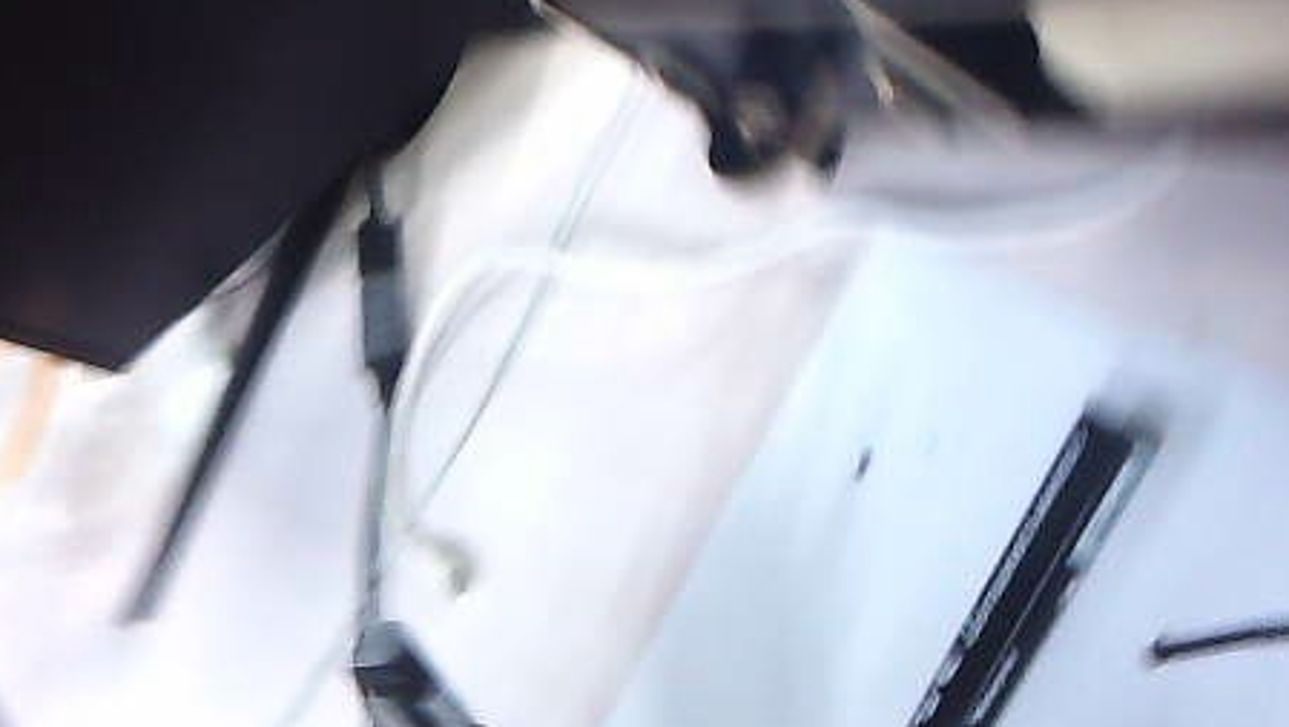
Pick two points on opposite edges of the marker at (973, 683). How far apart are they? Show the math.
Actual size: about 1.5 cm
Edge pixels: (943, 666), (1005, 701)
Apparent size = sqrt((1005 - 943)^2 + (701 - 666)^2) = 71 px
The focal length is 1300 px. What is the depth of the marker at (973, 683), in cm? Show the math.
Distance = focal length * actual size / apparent size = 1300 * 1.5 / 71 = 27.5 cm
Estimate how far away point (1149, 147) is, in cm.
32.3
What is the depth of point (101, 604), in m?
0.696
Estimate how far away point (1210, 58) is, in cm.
24.3
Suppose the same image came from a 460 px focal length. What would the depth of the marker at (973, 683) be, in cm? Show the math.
Distance = focal length * actual size / apparent size = 460 * 1.5 / 71 = 9.7 cm
